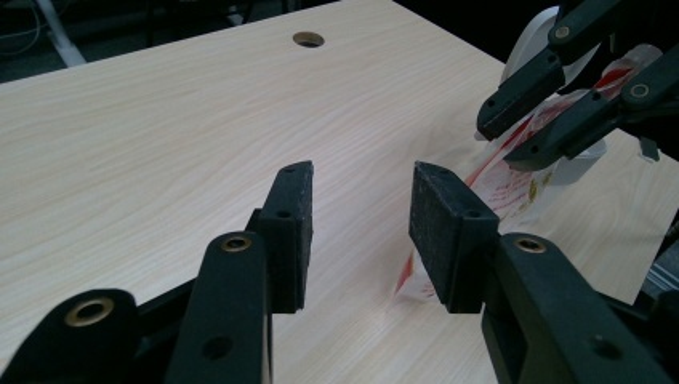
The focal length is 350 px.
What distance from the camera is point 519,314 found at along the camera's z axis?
0.062 m

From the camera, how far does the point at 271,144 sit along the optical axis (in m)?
0.379

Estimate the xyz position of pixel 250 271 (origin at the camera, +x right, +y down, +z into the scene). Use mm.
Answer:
(-16, 15, 66)

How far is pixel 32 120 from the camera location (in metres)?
0.349

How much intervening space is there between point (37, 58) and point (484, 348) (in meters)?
1.826

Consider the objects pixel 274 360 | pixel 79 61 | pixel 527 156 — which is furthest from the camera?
pixel 79 61

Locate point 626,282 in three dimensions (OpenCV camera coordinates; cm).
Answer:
(27.9, 8.8, 33.2)

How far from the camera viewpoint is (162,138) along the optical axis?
1.182 feet

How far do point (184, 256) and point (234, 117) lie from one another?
17.9 centimetres

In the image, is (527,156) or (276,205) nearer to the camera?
(276,205)

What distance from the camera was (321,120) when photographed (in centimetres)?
41.6

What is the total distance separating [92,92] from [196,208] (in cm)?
21.2

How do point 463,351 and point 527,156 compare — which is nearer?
point 527,156

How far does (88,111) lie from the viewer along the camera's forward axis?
369 mm

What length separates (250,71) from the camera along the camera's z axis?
45.9 cm

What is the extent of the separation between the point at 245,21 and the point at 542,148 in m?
1.761

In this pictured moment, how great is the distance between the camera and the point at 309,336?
0.258m

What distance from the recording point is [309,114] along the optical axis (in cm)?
42.0

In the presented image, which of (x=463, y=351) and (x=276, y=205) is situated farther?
(x=463, y=351)

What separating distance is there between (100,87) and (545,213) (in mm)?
519

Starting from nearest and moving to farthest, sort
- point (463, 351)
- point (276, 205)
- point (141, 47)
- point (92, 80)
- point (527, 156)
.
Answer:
point (276, 205), point (527, 156), point (463, 351), point (92, 80), point (141, 47)

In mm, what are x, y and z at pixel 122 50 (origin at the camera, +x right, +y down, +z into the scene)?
(-927, -609, 1483)

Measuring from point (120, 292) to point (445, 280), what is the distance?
0.226 ft
